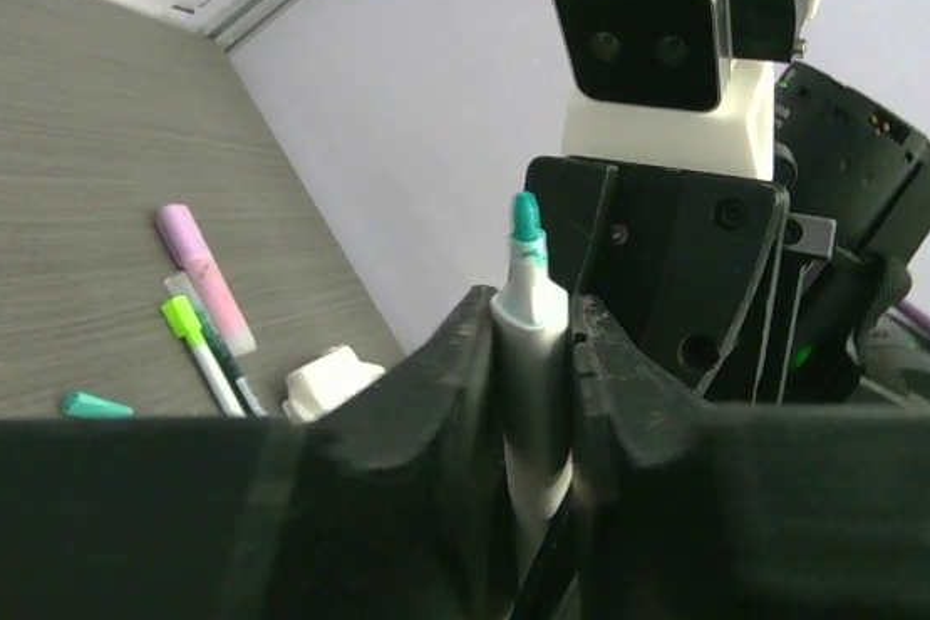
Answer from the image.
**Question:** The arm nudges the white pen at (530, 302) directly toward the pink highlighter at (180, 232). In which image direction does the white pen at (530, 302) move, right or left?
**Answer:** Left

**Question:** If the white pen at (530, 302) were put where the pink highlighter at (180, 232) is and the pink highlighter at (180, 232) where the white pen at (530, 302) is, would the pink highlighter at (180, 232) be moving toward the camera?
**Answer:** Yes

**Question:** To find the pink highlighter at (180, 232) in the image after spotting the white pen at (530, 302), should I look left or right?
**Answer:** Left

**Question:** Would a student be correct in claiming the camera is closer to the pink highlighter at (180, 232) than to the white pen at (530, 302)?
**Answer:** No

